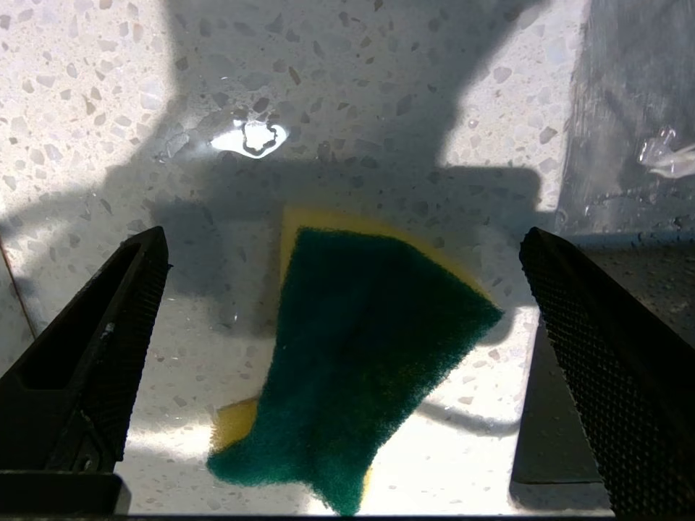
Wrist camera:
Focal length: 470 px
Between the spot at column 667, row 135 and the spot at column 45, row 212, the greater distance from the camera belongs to the spot at column 667, row 135.
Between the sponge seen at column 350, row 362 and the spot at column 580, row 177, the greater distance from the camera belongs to the spot at column 580, row 177.
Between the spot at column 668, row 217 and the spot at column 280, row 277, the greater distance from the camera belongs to the spot at column 668, row 217.
